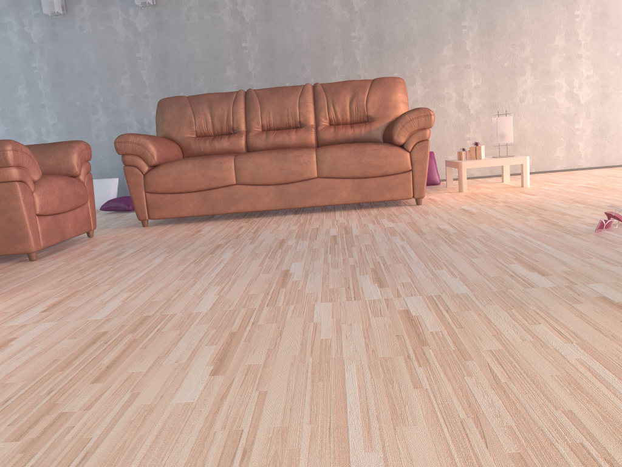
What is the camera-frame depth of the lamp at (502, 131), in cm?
440.2
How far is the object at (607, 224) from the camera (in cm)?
233.0
